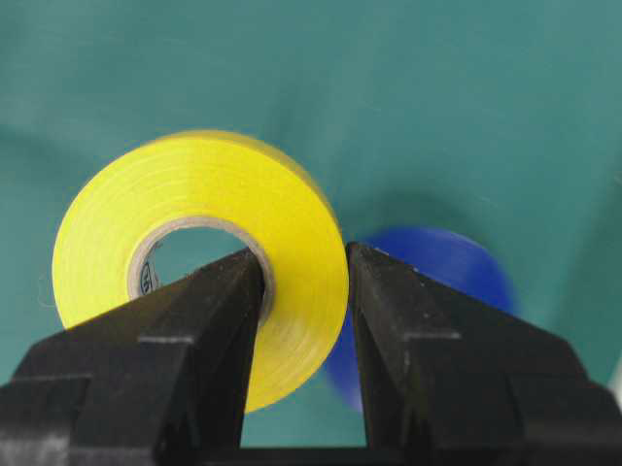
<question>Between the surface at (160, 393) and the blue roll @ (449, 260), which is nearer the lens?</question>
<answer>The surface at (160, 393)</answer>
